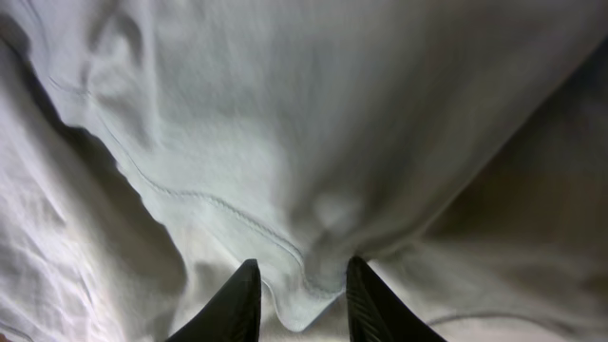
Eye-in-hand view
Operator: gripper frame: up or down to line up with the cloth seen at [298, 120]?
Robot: up
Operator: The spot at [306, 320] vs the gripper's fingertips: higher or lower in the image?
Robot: lower
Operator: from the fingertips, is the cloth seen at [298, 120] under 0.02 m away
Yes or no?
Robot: no
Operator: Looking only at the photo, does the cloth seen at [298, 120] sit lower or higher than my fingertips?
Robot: higher
